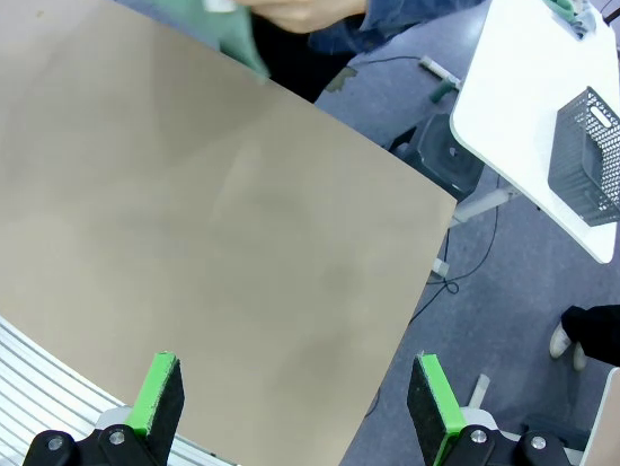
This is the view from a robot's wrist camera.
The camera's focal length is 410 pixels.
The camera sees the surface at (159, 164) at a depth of 0.628 meters.
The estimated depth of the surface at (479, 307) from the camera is 1.764 meters.
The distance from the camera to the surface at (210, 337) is 0.588 meters.
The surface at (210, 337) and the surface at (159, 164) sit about 0.290 meters from each other.
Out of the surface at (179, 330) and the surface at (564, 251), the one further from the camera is the surface at (564, 251).
